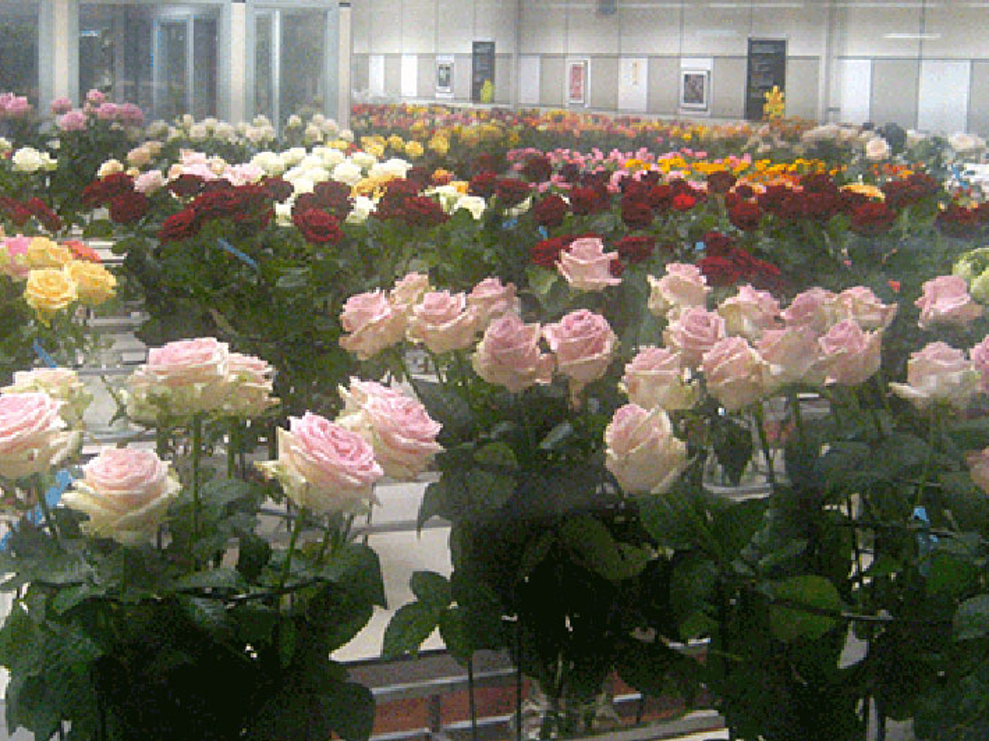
Find the distance between the pink rose bunch at 124,495 and the cream rose at 323,465. In m, please. 0.16 m
Hey, which is nearer the camera, the surface at 557,621 or the cream rose at 323,465? The cream rose at 323,465
How far does the camera sit from the pink rose bunch at 124,495, in m? 1.85 m
camera to the green leaf at 803,607 distance pls
In m, please. 2.01 m
I'd like the distance from the camera to the surface at 879,495. In m, please. 2.13 m
What's the 3D distance the surface at 559,660 to the surface at 557,621, in m? 0.04 m
